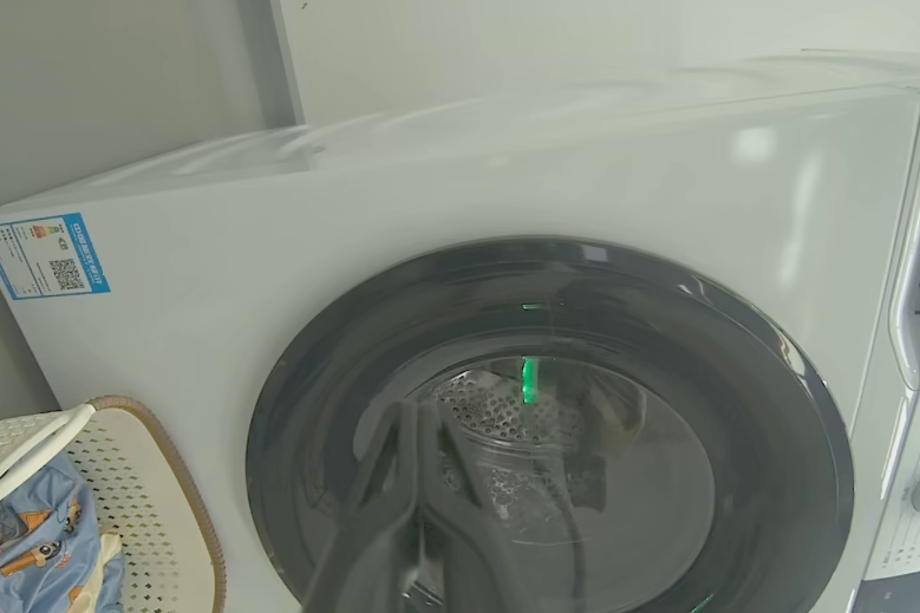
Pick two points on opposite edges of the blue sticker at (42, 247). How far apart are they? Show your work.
Real size ≈ 6.4 cm
Edges: (38, 219), (49, 296)
Apparent size = √((49 - 38)² + (296 - 219)²) = 78 px
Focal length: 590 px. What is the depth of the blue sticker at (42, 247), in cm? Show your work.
Distance from the camera = focal length × real size / apparent size = 590 × 6.4 / 78 = 48.4 cm
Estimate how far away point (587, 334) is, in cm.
40.3
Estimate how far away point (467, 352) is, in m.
0.432
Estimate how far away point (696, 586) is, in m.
0.487
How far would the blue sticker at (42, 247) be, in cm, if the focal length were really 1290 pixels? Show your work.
Distance from the camera = focal length × real size / apparent size = 1290 × 6.4 / 78 = 105.8 cm
